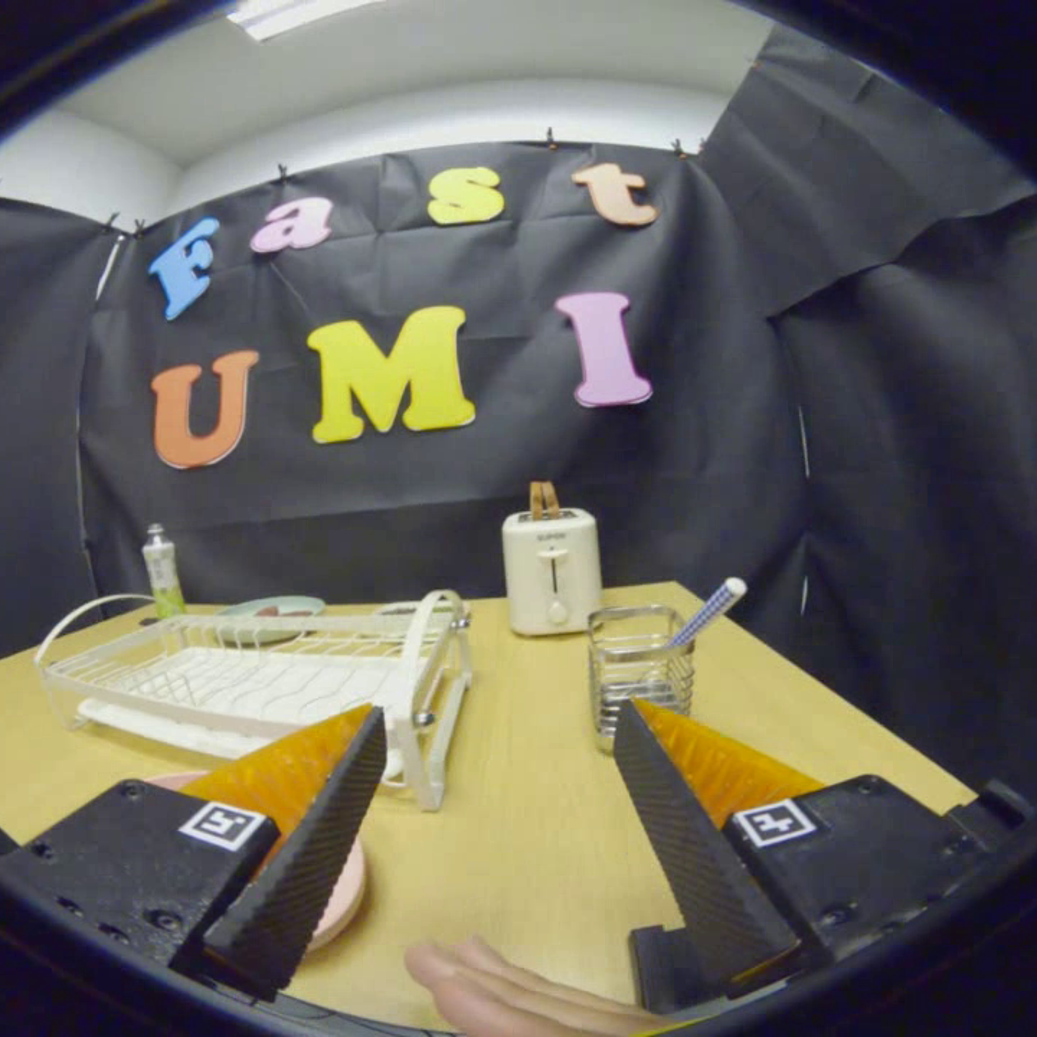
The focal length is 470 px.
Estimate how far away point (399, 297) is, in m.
0.88
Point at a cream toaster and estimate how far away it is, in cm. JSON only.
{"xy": [550, 542], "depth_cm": 56.9}
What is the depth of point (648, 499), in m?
0.89
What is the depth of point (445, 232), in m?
0.86
